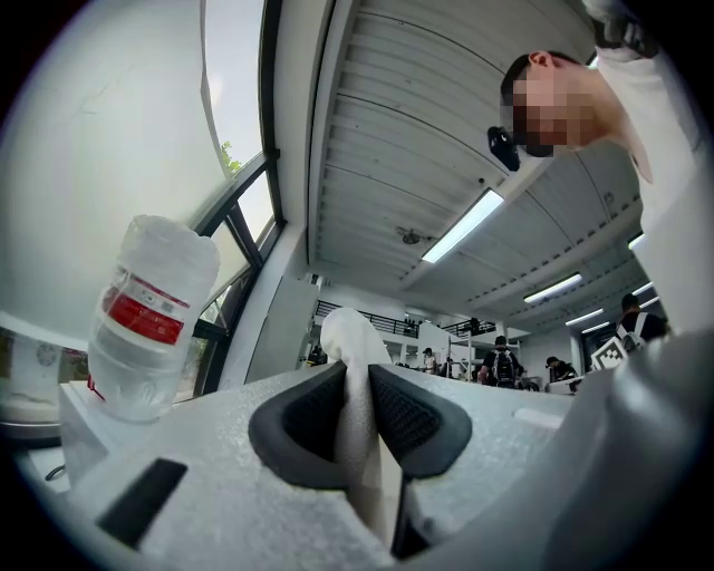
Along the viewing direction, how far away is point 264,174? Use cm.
133.9 cm

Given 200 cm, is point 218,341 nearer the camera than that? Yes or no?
yes

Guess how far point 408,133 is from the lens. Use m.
1.158 m

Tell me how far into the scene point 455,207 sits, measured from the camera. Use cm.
170.1 cm

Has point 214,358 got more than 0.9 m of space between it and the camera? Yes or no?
yes

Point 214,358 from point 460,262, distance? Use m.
3.478 m

